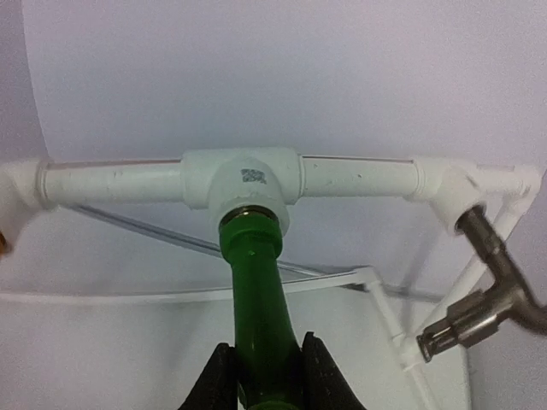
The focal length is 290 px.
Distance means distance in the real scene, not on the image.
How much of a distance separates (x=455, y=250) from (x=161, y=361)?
596mm

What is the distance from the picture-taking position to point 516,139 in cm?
35.9

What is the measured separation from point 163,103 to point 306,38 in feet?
0.941

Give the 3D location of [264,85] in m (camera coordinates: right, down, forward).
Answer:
(-0.004, -0.191, 0.444)

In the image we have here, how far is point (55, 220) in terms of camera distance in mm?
654

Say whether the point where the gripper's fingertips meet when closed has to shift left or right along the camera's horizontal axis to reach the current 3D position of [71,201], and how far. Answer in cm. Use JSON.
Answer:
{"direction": "left", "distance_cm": 11.0}

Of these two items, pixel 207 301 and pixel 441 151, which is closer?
pixel 441 151

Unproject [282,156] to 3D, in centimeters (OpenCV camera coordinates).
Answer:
(0.8, -2.6, 15.7)

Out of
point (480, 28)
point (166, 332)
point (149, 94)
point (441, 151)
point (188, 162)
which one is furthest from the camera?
point (149, 94)

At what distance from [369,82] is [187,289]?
48.9cm

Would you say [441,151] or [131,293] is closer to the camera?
[441,151]

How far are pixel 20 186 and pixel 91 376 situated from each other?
0.411 meters

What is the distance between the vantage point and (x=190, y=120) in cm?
51.6

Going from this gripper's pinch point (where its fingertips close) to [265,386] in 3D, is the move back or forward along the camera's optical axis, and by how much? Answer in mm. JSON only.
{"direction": "back", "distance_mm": 26}

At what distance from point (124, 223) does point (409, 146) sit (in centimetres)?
65.4

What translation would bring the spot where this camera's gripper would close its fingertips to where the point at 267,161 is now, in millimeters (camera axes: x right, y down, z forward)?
(-2, -75, 59)

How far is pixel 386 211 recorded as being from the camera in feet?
1.703

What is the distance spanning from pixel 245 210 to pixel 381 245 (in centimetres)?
50.9

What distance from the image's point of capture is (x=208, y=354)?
44.4 cm

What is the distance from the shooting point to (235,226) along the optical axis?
120 millimetres

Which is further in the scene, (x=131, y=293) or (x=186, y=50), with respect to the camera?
(x=131, y=293)

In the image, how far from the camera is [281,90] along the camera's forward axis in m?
0.441

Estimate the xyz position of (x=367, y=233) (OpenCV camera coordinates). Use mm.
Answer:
(198, 55, 560)

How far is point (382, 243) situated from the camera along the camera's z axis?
1.843 feet

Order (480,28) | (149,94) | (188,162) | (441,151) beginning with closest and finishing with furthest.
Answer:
(188,162) → (480,28) → (441,151) → (149,94)

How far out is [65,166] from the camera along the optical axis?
0.456 ft

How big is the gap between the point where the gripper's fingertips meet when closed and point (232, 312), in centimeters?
45.3
